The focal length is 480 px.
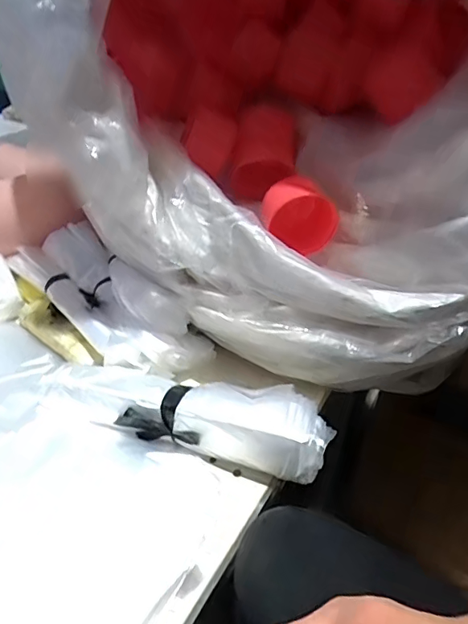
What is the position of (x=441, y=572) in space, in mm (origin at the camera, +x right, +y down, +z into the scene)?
(419, 527, 980)

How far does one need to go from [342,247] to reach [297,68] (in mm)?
308

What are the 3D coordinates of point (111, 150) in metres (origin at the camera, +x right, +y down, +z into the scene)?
(-0.128, -0.169, 0.506)

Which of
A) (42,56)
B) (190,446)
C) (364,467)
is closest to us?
(42,56)

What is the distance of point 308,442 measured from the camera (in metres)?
0.486

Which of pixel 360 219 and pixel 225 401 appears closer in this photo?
pixel 225 401

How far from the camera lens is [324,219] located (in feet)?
1.833

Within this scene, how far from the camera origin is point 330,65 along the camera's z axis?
0.648m

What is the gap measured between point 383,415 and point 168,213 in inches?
18.44

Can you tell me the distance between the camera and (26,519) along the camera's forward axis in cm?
46.4

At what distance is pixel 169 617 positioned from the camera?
0.412m

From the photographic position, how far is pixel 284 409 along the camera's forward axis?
1.702 ft

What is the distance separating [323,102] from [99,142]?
38.2 cm

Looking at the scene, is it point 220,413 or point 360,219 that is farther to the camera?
point 360,219

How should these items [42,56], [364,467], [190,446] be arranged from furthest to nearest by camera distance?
1. [364,467]
2. [190,446]
3. [42,56]

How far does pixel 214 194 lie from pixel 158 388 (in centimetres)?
23.1

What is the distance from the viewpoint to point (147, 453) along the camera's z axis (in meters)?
0.534

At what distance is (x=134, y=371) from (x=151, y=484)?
14.1 centimetres

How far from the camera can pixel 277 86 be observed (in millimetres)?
792

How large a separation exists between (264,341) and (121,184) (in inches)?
9.34

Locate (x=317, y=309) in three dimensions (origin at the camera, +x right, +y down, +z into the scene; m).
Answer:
(0.095, -0.002, 0.554)

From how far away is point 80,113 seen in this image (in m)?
0.488

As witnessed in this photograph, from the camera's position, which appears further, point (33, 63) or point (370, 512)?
point (370, 512)
